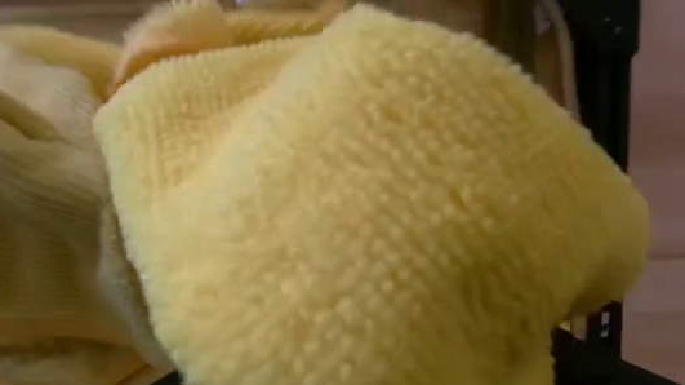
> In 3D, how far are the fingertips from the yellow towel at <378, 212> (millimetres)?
54
